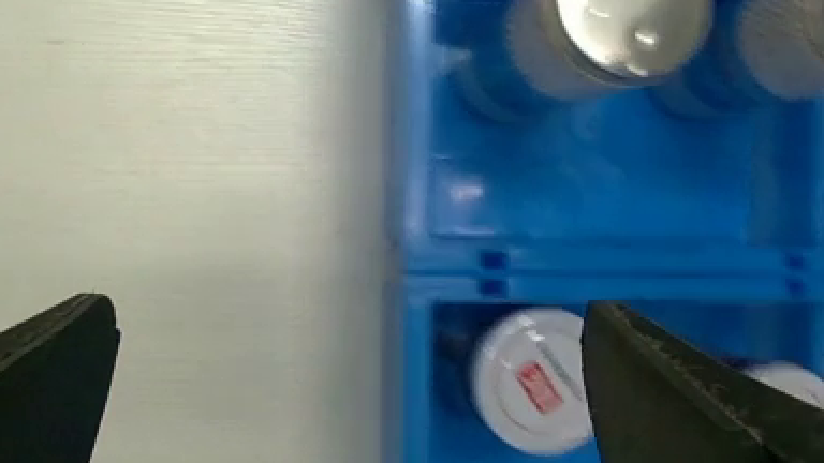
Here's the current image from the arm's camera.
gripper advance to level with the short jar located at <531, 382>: 0.090m
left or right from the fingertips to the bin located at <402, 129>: right
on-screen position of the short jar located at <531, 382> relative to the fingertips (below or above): below
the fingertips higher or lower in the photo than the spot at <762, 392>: higher
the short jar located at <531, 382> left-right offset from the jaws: right: 0.070m
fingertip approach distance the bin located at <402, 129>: 0.162m
